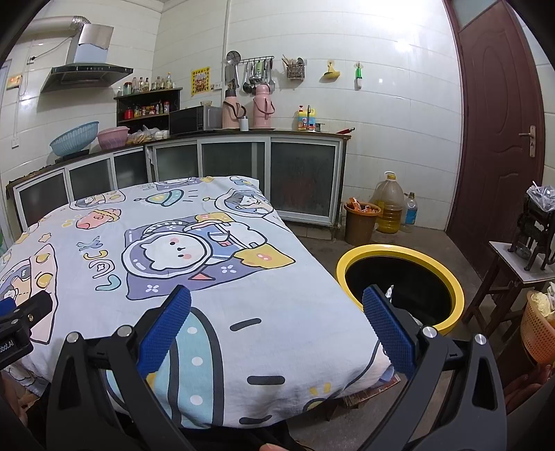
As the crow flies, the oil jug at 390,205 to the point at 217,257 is 165 centimetres.
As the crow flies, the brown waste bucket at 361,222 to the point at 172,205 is 120 centimetres.
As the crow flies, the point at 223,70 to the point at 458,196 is 262 centimetres.
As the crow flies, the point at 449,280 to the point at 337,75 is 182 centimetres.
